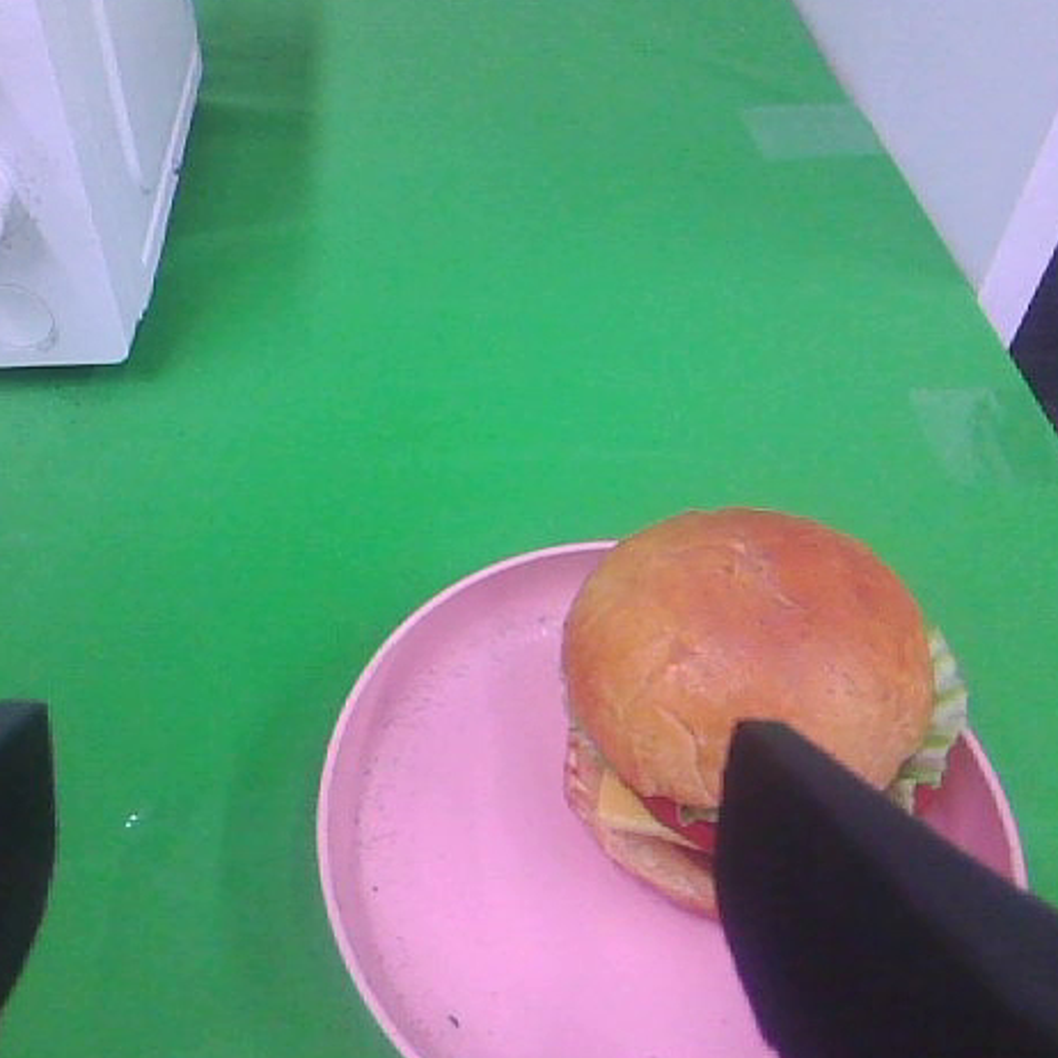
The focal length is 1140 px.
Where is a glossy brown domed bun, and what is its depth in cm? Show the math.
Position in the image: (743, 649)
Opposite edges: (563, 675), (925, 632)
Size in pixels = √((925 − 563)² + (675 − 632)²) = 365 px
Actual size ≈ 9.8 cm
Distance = focal length × actual size ÷ size in pixels = 1140 × 9.8 ÷ 365 = 30.6 cm
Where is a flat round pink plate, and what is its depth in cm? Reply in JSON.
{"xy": [468, 903], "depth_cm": 35.6}
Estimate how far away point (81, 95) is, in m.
0.445
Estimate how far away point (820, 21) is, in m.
0.700
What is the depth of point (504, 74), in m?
0.685
